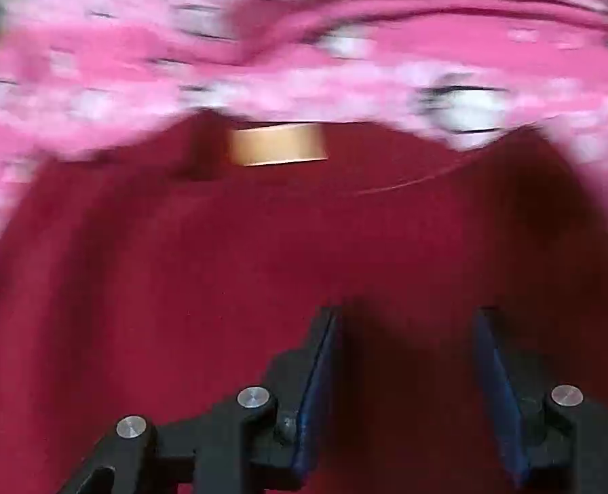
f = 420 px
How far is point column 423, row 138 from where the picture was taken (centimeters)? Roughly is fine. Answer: 17 centimeters or so.
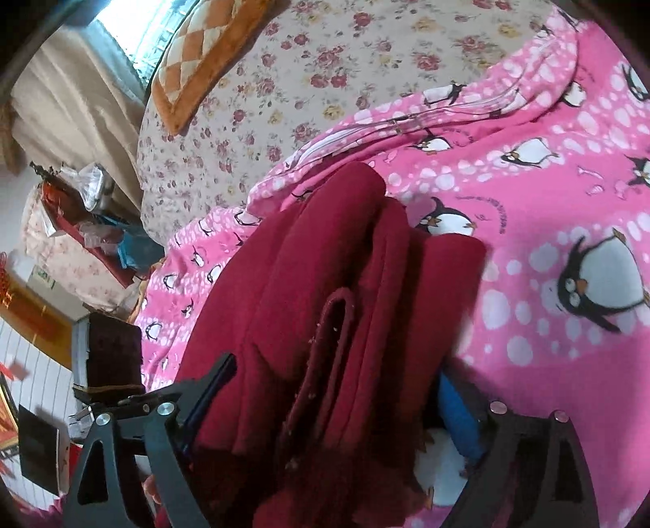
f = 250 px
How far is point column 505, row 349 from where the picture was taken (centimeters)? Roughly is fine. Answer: 9 centimeters or so.
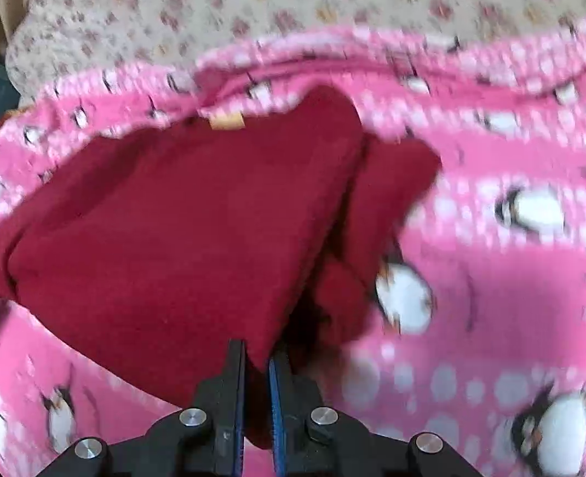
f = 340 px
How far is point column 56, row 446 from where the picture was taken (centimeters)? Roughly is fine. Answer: 15 centimeters or so.
